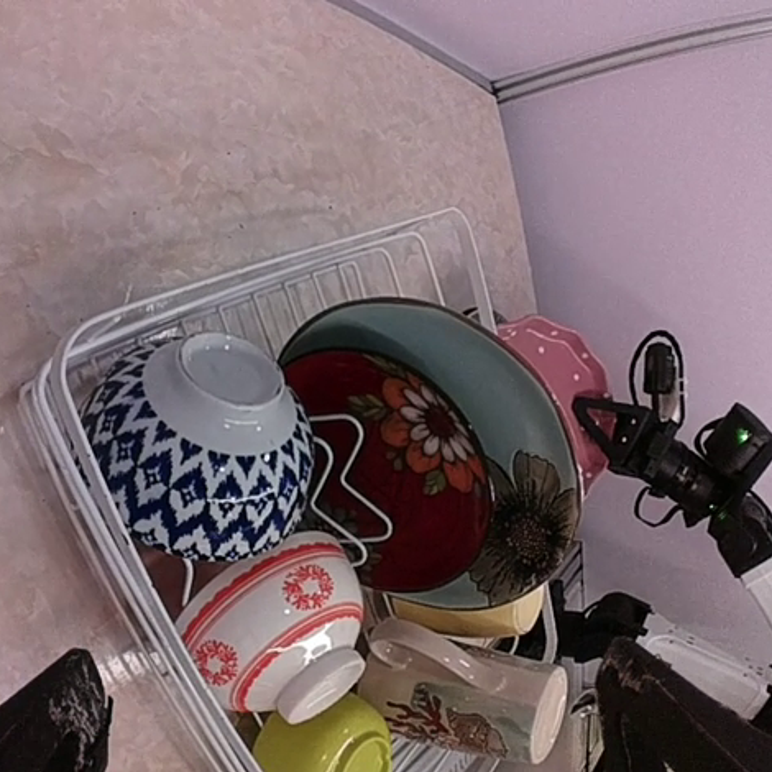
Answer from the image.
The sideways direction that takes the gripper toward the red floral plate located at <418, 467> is right.
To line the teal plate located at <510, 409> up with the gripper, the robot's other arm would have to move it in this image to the left.
